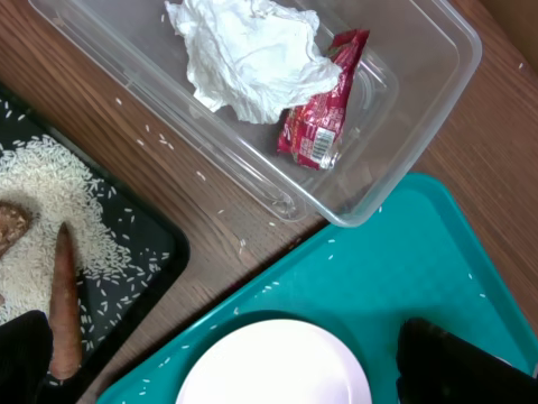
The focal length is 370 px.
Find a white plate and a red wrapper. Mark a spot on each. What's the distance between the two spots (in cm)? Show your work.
White plate: at (281, 363), depth: about 34.0 cm
Red wrapper: at (311, 132), depth: about 33.4 cm
Difference in the image plane: about 21.5 cm
Depth difference = 34.0 - 33.4 = 0.6 cm
Straight-line distance = sqrt(difference in the image plane^2 + depth difference^2) = sqrt(21.5^2 + 0.6^2) = 21.5 cm
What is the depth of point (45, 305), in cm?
30.7
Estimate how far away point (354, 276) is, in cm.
36.2
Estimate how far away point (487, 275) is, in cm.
37.9
